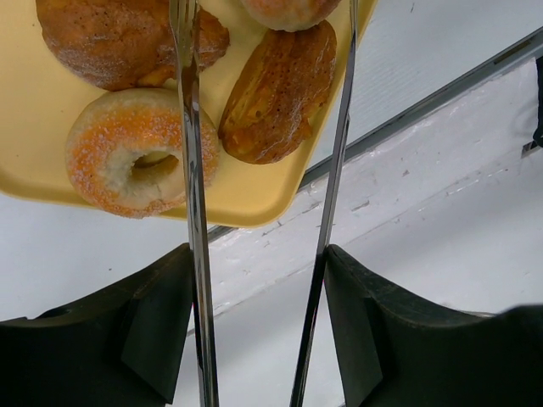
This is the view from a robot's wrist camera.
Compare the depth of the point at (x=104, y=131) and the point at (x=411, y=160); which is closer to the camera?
point at (x=104, y=131)
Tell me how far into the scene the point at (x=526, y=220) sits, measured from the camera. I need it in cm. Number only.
40
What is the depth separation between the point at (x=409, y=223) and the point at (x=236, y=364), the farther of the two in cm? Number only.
9
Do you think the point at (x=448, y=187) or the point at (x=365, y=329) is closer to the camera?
point at (x=365, y=329)
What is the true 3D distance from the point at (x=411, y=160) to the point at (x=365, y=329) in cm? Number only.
24
